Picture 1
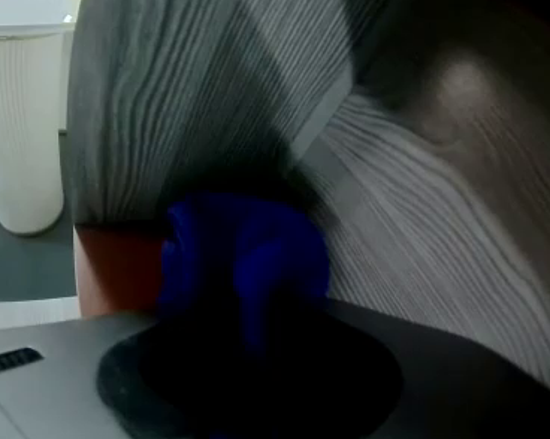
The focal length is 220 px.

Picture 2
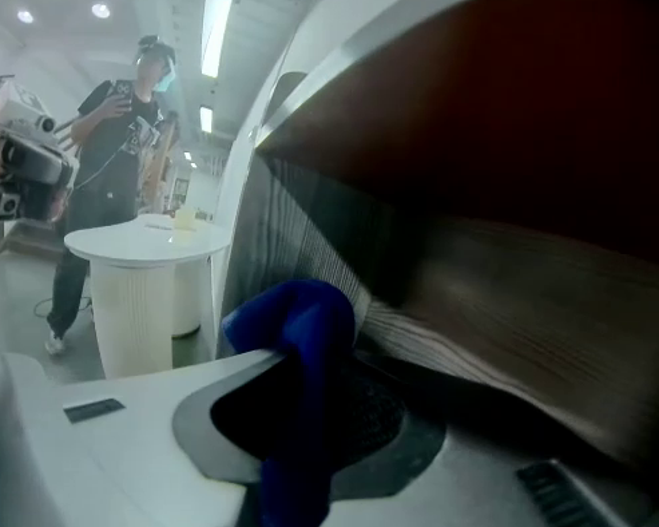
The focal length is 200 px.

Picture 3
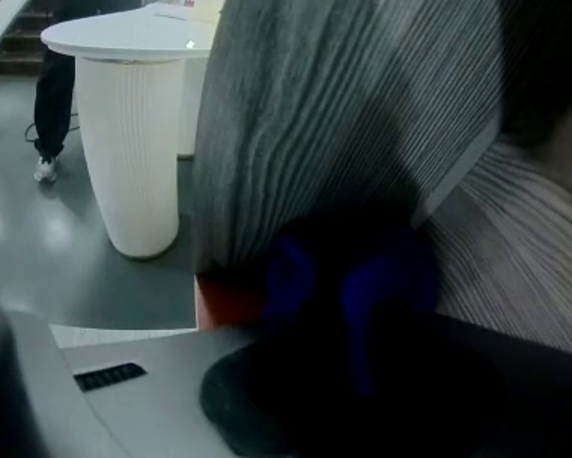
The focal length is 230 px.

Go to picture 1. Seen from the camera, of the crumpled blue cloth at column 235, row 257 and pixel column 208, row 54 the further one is the crumpled blue cloth at column 235, row 257.
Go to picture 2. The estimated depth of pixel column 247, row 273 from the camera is 12.7cm.
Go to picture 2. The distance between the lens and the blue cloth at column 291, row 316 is 11.2cm.
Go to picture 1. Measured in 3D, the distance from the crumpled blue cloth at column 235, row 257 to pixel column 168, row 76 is 8.8cm.
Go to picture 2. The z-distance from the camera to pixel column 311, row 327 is 10.8cm.
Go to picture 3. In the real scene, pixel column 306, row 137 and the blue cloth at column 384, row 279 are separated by 8.0cm, point to point.
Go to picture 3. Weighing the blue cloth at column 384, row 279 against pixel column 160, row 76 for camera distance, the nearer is the blue cloth at column 384, row 279.
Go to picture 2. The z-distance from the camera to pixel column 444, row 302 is 13.3cm.
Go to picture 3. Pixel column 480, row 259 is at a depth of 9.0cm.
